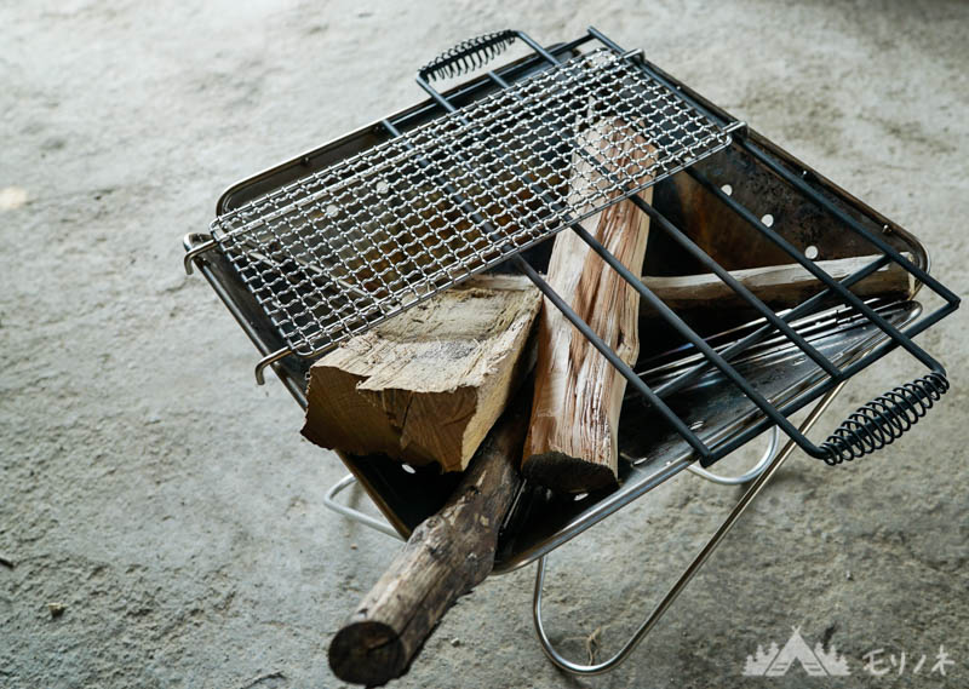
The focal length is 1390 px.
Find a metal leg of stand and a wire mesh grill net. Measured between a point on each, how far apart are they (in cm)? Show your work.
Metal leg of stand: at (682, 576), depth ≈ 109.7 cm
Wire mesh grill net: at (456, 195), depth ≈ 105.4 cm
Difference across the image ≈ 34.6 cm
Depth difference = 109.7 - 105.4 = 4.3 cm
Straight-line distance = √(difference across the image² + depth difference²) = √(34.6² + 4.3²) = 34.9 cm
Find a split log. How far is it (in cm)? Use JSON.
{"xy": [569, 356], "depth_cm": 100.0}
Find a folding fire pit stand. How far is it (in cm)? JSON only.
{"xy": [476, 223], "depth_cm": 103.5}
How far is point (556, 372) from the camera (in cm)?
99.1
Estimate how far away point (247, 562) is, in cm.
131.3
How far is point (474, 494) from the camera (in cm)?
92.5
